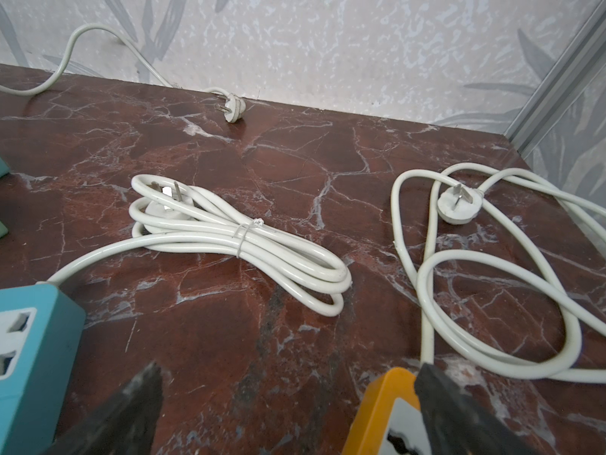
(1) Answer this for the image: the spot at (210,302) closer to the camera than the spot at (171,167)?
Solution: Yes
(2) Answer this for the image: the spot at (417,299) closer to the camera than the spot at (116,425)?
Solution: No
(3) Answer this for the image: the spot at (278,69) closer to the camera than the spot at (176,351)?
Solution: No
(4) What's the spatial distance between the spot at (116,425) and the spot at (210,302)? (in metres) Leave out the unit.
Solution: 0.113
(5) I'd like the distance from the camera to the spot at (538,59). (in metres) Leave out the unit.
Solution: 0.374
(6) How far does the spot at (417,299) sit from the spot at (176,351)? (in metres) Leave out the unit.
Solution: 0.176
